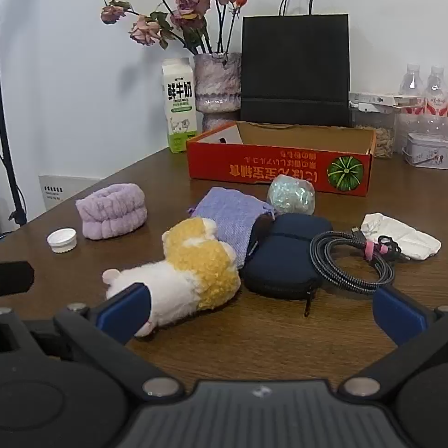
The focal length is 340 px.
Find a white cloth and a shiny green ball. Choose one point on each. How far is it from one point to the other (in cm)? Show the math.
White cloth: at (400, 235), depth ≈ 38.7 cm
Shiny green ball: at (290, 196), depth ≈ 42.4 cm
Gap in the image plane ≈ 13.9 cm
Depth gap = 42.4 - 38.7 = 3.7 cm
Distance = sqrt(gap in the image plane^2 + depth gap^2) = sqrt(13.9^2 + 3.7^2) = 14.4 cm
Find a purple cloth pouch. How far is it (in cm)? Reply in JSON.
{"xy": [230, 214], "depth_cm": 37.6}
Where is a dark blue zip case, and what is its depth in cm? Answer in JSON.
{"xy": [285, 255], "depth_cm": 32.9}
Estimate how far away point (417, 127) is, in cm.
74.1
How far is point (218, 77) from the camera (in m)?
0.764
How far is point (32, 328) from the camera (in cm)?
7.3
